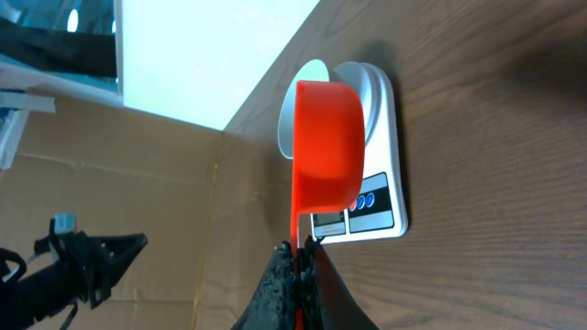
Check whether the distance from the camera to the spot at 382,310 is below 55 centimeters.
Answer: yes
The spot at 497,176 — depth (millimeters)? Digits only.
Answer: 220
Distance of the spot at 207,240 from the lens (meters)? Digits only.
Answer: 1.004
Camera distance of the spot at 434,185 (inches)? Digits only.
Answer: 10.5
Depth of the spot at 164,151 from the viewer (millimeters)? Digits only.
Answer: 1049
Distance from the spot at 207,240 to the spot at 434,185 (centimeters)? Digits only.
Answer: 87.7
